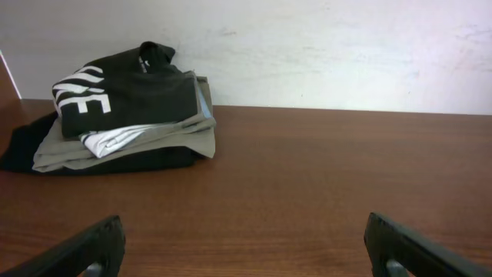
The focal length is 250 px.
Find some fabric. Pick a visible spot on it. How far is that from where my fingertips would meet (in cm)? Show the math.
Where the fingertips would meet: pixel (244, 227), depth: about 9.5 cm
Fabric: pixel (128, 91), depth: about 42.1 cm
Forward = object depth - fingertip depth = 42.1 - 9.5 = 32.6 cm
Right of the fingertips: about -20.0 cm
Down from the fingertips: about -11.5 cm
Total distance = sqrt(forward^2 + right^2 + down^2) = sqrt(32.6^2 + (-20.0)^2 + (-11.5)^2) = 39.9 cm
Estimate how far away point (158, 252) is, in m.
0.273
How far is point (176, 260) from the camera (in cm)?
26.6
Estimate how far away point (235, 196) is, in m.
0.353
